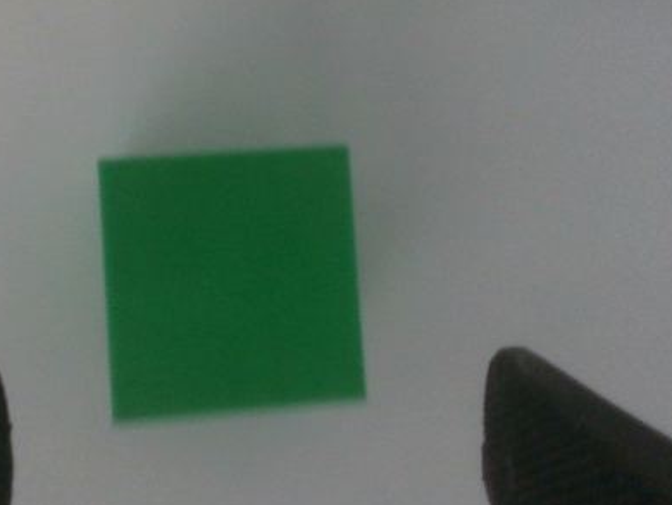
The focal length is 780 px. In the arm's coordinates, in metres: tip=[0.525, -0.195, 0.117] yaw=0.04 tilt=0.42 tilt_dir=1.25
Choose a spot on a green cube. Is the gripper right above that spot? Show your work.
Green cube: pixel (230, 281)
Spot straight below the gripper: (222, 381)
Offset right in the picture ≈ 0.002 m
Offset up in the picture ≈ 0.020 m
Picture right, in the arm's axes = (cos(yaw), sin(yaw)) = (cos(0.04), sin(0.04)) = (0.999, 0.040)
Picture up, in the arm's axes = (-sin(yaw), cos(yaw)) = (-0.040, 0.999)
Move = offset right × picture right + offset up × picture up = 0.002 × (0.999, 0.040) + 0.020 × (-0.040, 0.999) = (0.001, 0.020) m
Target = tip + move = (0.525, -0.195) + (0.001, 0.020) = (0.526, -0.175) m
Distance to move = √(0.001² + 0.020²) = 0.02002 m
Lined up (within 0.02 m)? 0.02002 ≥ 0.02, so no
